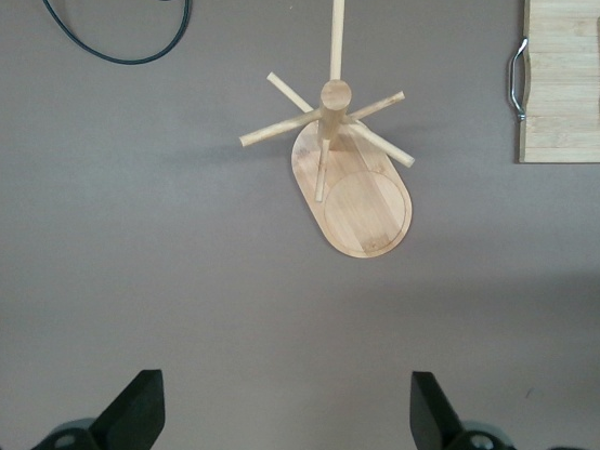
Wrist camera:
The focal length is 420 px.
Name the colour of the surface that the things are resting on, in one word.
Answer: Grey
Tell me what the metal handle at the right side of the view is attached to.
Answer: A flat wooden board
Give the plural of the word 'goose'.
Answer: Geese
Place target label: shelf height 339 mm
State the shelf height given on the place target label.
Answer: The shelf height is 339 mm.
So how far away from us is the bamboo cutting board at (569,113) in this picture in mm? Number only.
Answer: 592
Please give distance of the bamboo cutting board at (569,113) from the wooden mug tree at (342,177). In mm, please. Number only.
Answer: 339
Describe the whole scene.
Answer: A wooden stand with several pegs and an oval base sits on a plain grey surface, seen from above. Part of a wooden board with a metal handle is at the upper right, and a dark cable curves in at the upper left. Two black gripper fingers show at the bottom edge.
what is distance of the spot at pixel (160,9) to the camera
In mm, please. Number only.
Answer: 615
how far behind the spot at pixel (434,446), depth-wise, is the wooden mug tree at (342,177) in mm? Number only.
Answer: 496
